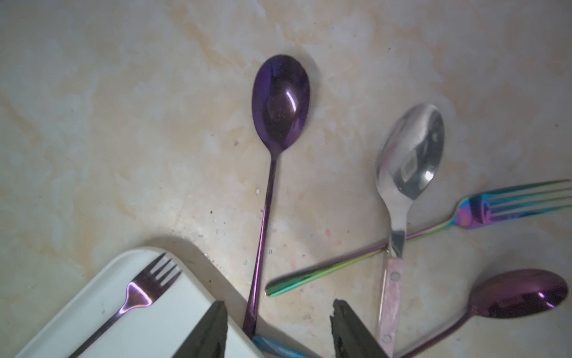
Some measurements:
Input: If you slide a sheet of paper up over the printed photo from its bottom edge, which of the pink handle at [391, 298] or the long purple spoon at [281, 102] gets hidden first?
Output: the pink handle
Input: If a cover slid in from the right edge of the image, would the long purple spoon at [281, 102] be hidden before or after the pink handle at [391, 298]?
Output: after
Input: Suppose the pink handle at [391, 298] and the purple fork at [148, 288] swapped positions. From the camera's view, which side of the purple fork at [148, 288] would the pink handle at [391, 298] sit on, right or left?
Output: left
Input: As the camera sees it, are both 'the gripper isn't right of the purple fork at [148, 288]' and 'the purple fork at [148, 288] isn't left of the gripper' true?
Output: no
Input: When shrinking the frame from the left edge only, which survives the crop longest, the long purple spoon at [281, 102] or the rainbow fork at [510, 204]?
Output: the rainbow fork
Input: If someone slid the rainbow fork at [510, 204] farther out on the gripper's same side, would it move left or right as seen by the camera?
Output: right
